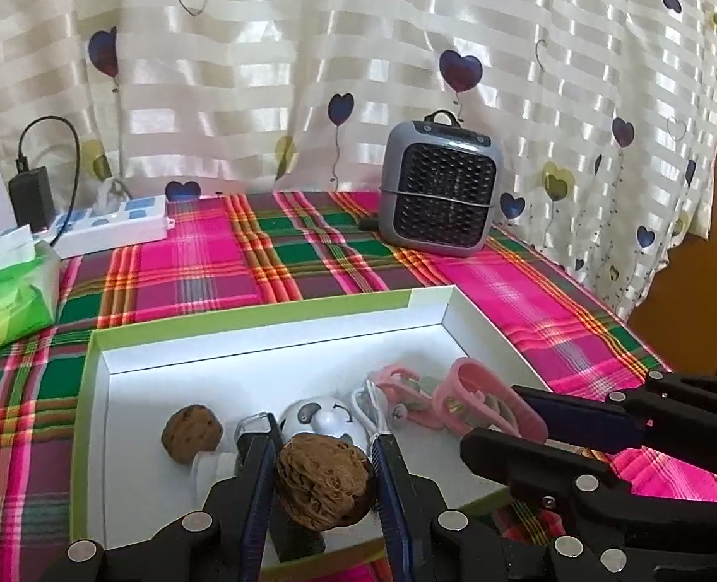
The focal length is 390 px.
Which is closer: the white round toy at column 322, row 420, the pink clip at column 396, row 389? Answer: white round toy
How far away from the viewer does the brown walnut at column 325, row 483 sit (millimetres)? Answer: 94
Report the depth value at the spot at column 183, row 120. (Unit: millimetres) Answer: 390
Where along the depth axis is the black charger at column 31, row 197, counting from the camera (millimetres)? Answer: 285
